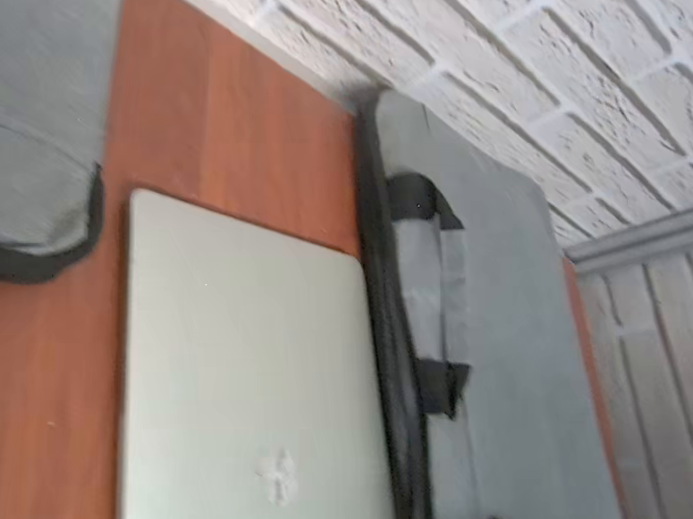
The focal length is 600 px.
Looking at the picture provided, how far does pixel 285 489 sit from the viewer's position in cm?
38.1

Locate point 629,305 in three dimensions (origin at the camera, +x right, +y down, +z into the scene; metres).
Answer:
(0.339, 0.049, 0.893)

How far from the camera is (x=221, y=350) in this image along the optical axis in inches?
14.51

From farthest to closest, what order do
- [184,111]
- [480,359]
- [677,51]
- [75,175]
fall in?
[677,51]
[480,359]
[184,111]
[75,175]

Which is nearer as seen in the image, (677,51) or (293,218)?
(293,218)

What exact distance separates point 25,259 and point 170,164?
136 millimetres

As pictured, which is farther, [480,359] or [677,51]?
[677,51]

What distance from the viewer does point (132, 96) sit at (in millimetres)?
368

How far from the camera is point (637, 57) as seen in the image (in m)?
0.61

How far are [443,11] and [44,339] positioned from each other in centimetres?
41.8

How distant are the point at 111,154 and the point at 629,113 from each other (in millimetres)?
533

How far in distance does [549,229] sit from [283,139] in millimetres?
382

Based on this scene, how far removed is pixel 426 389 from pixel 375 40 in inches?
11.29

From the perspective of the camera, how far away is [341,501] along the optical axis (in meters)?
0.41

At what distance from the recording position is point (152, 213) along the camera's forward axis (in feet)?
1.15

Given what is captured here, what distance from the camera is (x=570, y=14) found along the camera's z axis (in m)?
0.56

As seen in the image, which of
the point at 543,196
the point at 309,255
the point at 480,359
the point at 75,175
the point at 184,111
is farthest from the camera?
the point at 543,196

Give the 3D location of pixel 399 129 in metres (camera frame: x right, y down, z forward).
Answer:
(0.040, -0.110, 0.555)

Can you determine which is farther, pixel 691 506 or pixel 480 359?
pixel 691 506

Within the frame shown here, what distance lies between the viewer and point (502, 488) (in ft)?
1.66

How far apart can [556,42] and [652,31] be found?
0.237 ft

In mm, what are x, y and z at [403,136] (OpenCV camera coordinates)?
(44, -103, 554)

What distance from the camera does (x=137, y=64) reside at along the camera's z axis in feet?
1.24
